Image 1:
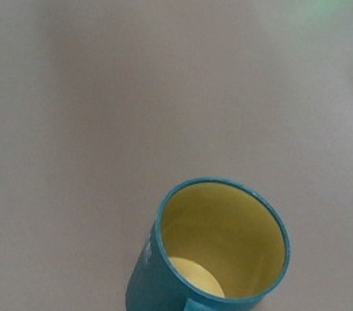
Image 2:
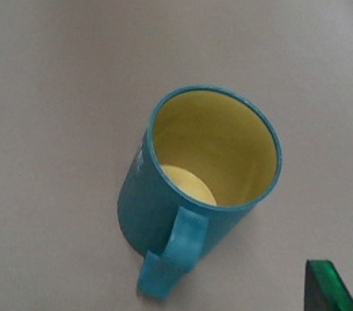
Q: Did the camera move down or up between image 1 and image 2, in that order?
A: down
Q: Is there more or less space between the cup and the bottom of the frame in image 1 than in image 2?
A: less
